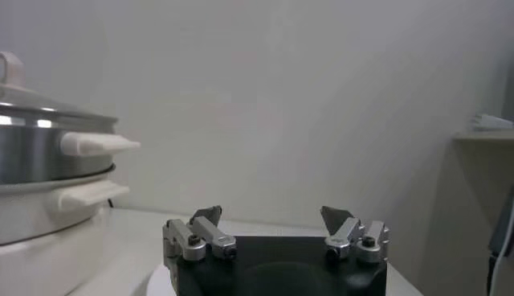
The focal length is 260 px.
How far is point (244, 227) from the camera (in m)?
0.62
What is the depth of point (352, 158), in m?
0.68
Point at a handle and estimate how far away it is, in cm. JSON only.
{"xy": [81, 144], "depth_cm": 27.1}
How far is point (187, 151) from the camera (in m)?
0.65
